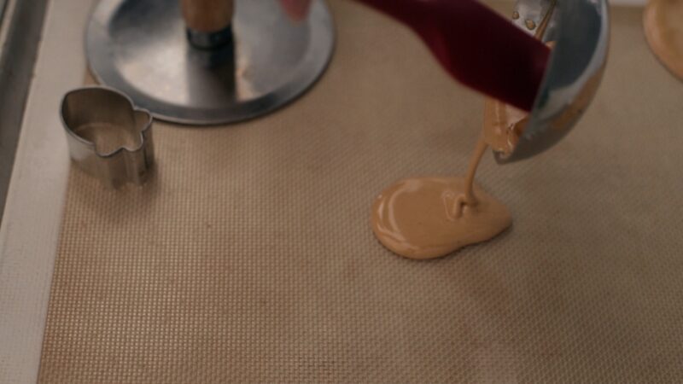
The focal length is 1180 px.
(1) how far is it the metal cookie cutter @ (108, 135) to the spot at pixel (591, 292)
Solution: Going straight from the metal cookie cutter @ (108, 135) to the spot at pixel (591, 292) covers 26.3 centimetres.
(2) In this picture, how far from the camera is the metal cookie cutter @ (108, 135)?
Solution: The metal cookie cutter @ (108, 135) lies at roughly 62.4 centimetres from the camera.
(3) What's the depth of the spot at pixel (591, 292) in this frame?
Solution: The depth of the spot at pixel (591, 292) is 59.3 centimetres.
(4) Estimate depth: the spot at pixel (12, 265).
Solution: The spot at pixel (12, 265) is at a depth of 57.7 centimetres.
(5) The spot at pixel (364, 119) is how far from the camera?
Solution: The depth of the spot at pixel (364, 119) is 64.4 centimetres.
